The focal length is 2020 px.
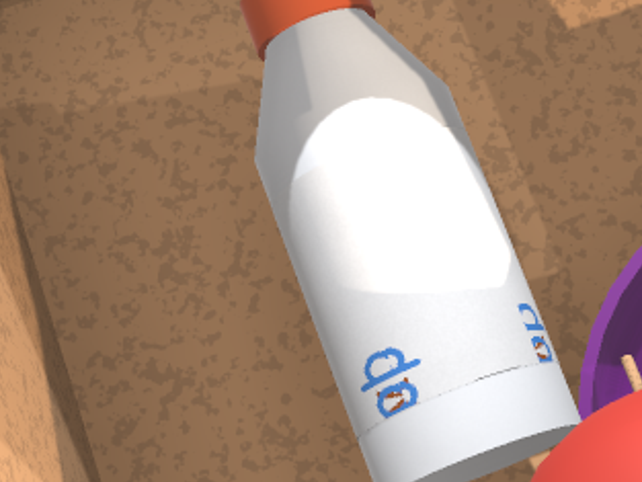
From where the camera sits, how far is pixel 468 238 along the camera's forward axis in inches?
17.62

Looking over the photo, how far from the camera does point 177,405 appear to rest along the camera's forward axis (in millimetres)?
508

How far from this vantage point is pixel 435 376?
1.433ft

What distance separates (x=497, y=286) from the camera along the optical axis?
0.446 meters

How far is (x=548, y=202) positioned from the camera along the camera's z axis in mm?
518

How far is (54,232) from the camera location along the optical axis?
0.527m
